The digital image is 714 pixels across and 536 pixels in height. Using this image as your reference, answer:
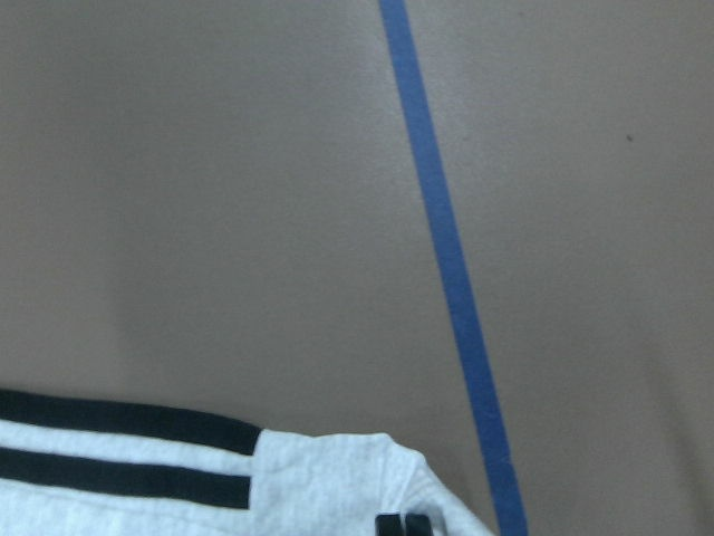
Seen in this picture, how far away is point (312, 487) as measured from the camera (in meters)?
0.180

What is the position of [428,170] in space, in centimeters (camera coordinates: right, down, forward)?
(2.7, -3.7, 20.1)

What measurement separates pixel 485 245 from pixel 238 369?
0.342 ft

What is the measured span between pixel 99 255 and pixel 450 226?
0.452 ft

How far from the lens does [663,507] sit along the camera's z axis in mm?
177

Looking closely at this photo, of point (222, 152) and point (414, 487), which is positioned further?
point (222, 152)

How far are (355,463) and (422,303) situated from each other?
2.44 inches

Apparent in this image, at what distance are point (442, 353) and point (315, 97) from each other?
112mm

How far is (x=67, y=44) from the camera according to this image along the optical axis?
0.218 metres

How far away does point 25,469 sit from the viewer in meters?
0.190

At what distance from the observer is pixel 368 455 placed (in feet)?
0.591

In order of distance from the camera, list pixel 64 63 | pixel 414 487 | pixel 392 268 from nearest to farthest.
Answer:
pixel 414 487 < pixel 392 268 < pixel 64 63

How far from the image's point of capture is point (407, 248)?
0.644ft

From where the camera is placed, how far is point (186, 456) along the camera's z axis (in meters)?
0.188

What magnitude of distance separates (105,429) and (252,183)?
0.354ft

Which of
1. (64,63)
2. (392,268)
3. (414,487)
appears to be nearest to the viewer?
(414,487)

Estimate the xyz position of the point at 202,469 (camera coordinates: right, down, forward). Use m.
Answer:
(-0.056, 0.073, 0.186)

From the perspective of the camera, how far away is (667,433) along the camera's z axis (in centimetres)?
18.1

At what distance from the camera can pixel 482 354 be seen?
189mm

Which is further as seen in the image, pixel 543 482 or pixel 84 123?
pixel 84 123

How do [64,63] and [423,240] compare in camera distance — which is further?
[64,63]

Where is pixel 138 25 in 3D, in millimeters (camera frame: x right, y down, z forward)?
(-93, -102, 217)

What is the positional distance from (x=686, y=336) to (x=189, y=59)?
220 millimetres
